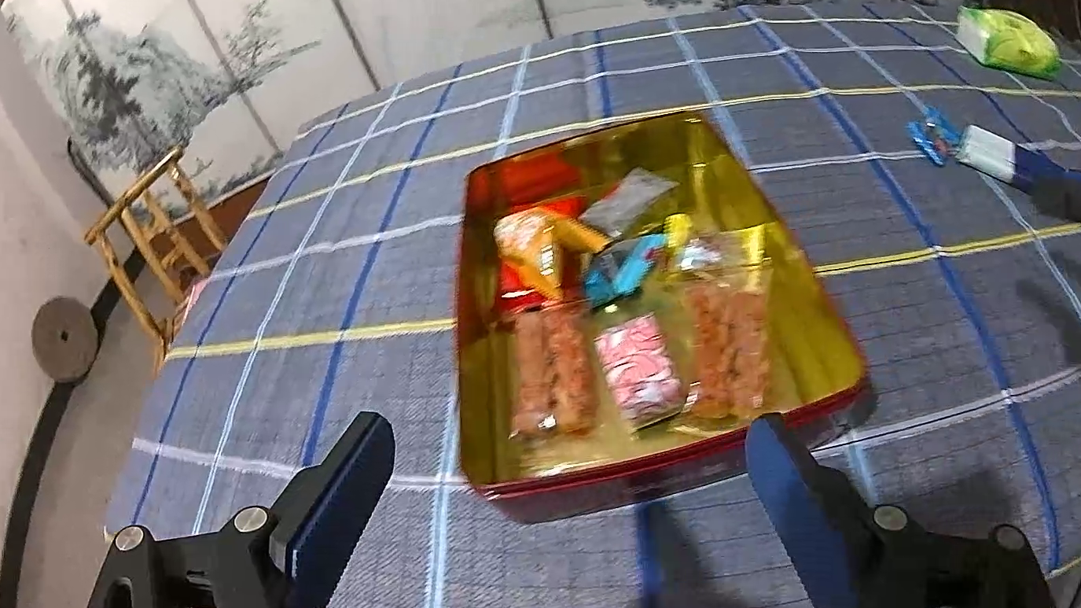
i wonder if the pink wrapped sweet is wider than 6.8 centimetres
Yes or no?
No.
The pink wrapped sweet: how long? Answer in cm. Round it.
It measures roughly 5 centimetres.
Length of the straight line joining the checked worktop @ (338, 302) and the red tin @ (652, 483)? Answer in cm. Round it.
My estimate is 29 centimetres.
